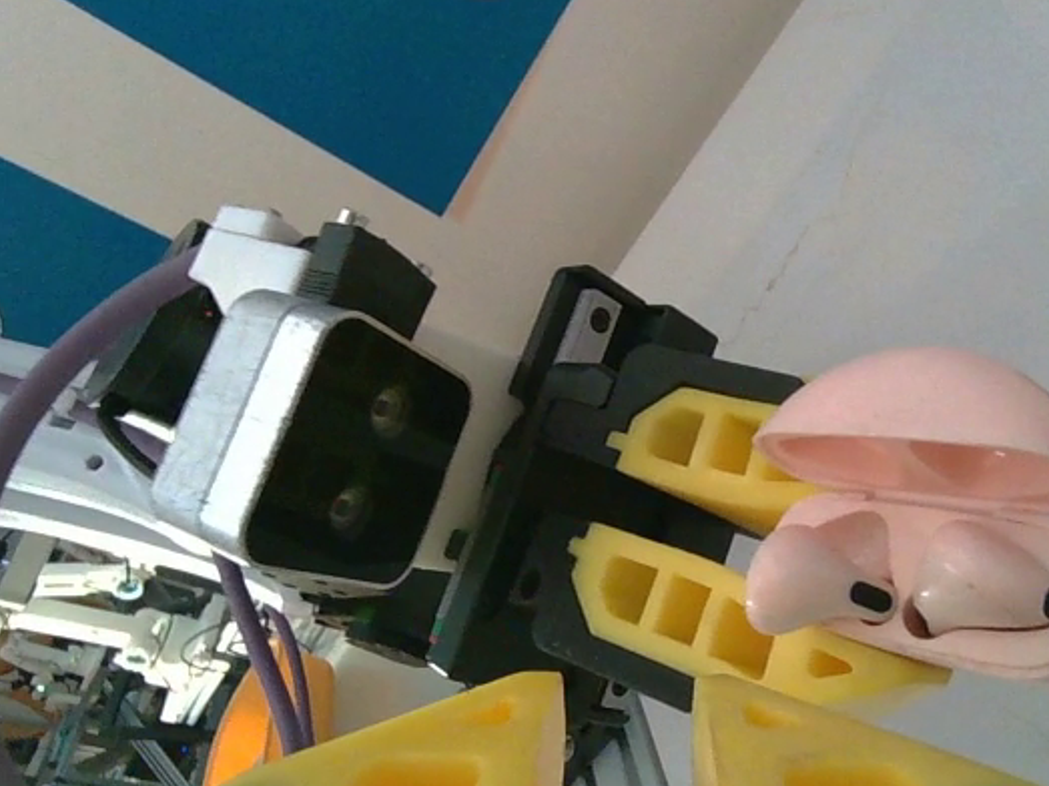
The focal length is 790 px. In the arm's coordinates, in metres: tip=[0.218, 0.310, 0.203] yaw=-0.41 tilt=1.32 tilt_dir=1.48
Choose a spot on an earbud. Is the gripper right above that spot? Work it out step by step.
Earbud: at (979, 582)
Spot straight below the gripper: right of the picture
Offset right in the picture ≈ 0.034 m, after correcting for the viewing angle (in raw pixels, the point is left of the landing spot)
Offset up in the picture ≈ 0.013 m
Picture right, in the arm's axes = (cos(yaw), sin(yaw)) = (cos(-0.41), sin(-0.41)) = (0.917, -0.399)
Picture up, in the arm's axes = (-sin(yaw), cos(yaw)) = (0.399, 0.917)
Move = offset right × picture right + offset up × picture up = 0.034 × (0.917, -0.399) + 0.013 × (0.399, 0.917) = (0.036, -0.002) m
Target = tip + move = (0.218, 0.310) + (0.036, -0.002) = (0.254, 0.308) m
Length of the move = √(0.036² + (-0.002)²) = 0.036 m
Lined up (within 0.02 m)? 0.036 ≥ 0.02, so no
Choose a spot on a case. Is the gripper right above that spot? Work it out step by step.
Case: at (927, 438)
Spot straight below the gripper: right of the picture
Offset right in the picture ≈ 0.039 m, after correcting for the viewing angle (in raw pixels, the point is left of the landing spot)
Offset up in the picture ≈ 0.027 m
Picture right, in the arm's axes = (cos(yaw), sin(yaw)) = (cos(-0.41), sin(-0.41)) = (0.917, -0.399)
Picture up, in the arm's axes = (-sin(yaw), cos(yaw)) = (0.399, 0.917)
Move = offset right × picture right + offset up × picture up = 0.039 × (0.917, -0.399) + 0.027 × (0.399, 0.917) = (0.047, 0.009) m
Target = tip + move = (0.218, 0.310) + (0.047, 0.009) = (0.265, 0.319) m
Length of the move = √(0.047² + 0.009²) = 0.048 m
Lined up (within 0.02 m)? 0.048 ≥ 0.02, so no
